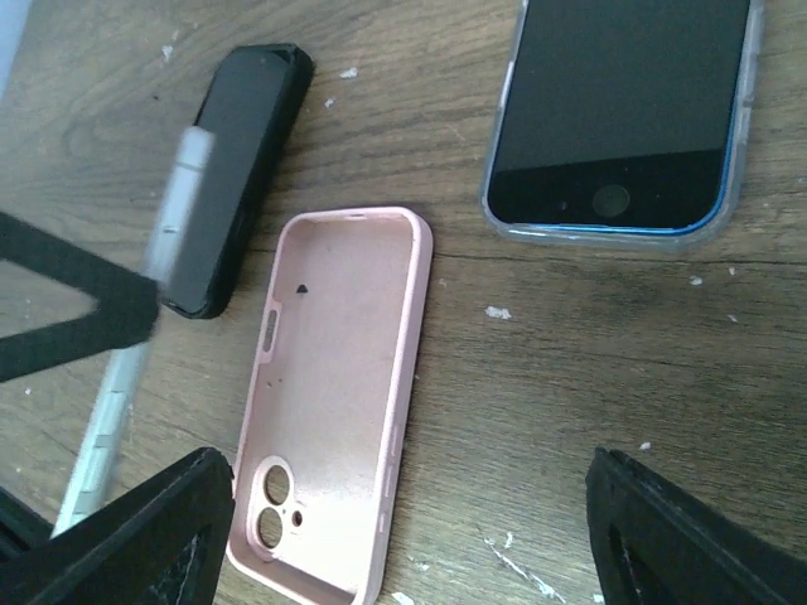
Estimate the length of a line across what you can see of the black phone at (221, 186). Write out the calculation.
True size ~ 15.1 cm
Opposite edges: (176, 310), (274, 44)
Size in pixels = sqrt((274 - 176)**2 + (310 - 44)**2) = 283 px
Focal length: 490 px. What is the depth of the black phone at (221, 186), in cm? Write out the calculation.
Distance from the camera = focal length * true size / size in pixels = 490 * 15.1 / 283 = 26.1 cm
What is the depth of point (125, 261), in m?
0.322
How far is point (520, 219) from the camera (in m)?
0.162
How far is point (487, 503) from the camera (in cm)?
16.0
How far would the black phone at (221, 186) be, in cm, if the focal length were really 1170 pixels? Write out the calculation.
Distance from the camera = focal length * true size / size in pixels = 1170 * 15.1 / 283 = 62.4 cm
